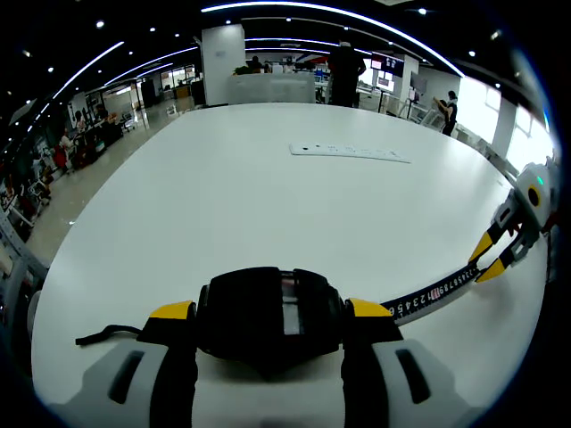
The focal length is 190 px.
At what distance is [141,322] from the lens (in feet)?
0.400

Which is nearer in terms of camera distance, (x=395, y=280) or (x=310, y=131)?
(x=395, y=280)

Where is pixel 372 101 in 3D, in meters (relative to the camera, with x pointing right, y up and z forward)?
(1.670, 1.998, 2.432)

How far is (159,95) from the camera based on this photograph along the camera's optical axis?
3.830 m

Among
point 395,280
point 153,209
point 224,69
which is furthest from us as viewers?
point 224,69

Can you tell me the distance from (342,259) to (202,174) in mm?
258

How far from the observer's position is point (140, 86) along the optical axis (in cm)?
328.2

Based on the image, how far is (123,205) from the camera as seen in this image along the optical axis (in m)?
0.243

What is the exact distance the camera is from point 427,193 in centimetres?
26.9

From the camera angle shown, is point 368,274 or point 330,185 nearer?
point 368,274

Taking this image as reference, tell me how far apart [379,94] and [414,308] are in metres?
3.604

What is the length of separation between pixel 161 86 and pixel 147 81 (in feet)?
1.717

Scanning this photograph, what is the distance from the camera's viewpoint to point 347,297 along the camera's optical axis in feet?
0.492

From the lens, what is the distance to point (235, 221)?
0.718 ft

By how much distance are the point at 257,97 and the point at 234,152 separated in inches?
24.15

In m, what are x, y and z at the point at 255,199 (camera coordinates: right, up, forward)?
(-0.027, 0.024, 0.248)

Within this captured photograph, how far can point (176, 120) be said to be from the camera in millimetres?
636

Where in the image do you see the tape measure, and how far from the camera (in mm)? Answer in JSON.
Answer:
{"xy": [271, 311], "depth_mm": 73}
